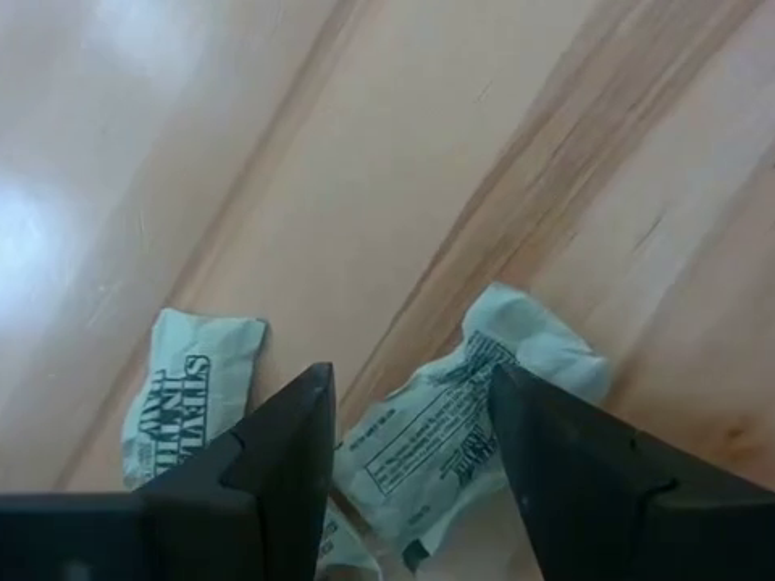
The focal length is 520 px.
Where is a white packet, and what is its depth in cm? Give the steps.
Position in the image: (417, 465)
Edges: (364, 515), (564, 325)
Size in the image = √((564 - 364)² + (515 - 325)²) = 276 px
Real size ≈ 5.8 cm
Distance = focal length × real size / size in the image = 520 × 5.8 / 276 = 10.9 cm
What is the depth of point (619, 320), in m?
0.103
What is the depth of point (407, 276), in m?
0.117
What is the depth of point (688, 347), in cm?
9.8
